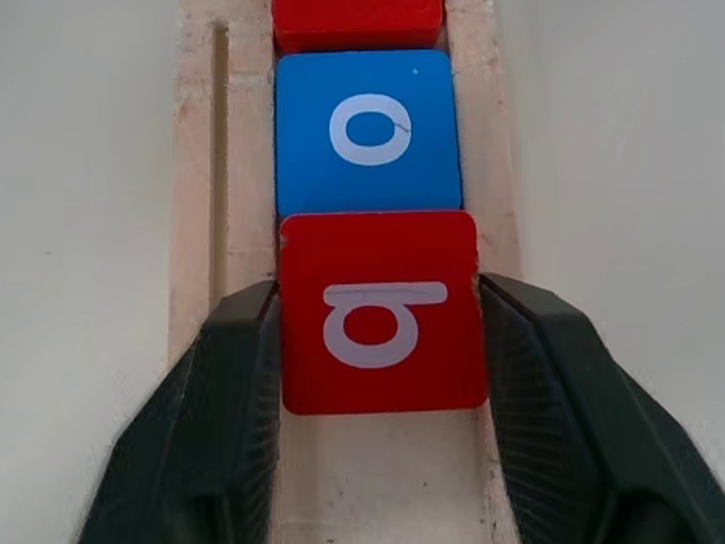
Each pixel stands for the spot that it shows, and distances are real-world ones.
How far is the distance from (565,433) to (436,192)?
2.17 inches

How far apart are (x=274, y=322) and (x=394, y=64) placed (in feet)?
0.18

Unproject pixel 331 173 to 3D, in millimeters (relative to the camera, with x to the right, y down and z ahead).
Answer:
(-6, -18, 111)

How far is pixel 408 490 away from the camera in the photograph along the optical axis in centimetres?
10.4

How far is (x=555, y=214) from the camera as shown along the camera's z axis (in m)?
0.11

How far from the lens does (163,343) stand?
11.2cm

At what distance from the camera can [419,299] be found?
98 mm

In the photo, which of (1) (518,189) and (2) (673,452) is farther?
(1) (518,189)

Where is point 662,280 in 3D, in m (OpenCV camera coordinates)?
(0.055, 0.001, 0.112)

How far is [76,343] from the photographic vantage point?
0.11m

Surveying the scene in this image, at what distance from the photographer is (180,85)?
0.396 feet

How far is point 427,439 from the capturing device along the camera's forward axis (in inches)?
4.11

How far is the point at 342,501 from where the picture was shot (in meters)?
0.10

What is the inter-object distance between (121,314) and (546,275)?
0.258 feet

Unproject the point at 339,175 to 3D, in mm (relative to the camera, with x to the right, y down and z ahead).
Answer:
(-4, -18, 111)

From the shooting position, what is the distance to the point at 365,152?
111mm

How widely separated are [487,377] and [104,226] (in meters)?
0.08

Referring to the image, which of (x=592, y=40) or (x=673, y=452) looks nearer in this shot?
(x=673, y=452)

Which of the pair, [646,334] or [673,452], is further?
[646,334]
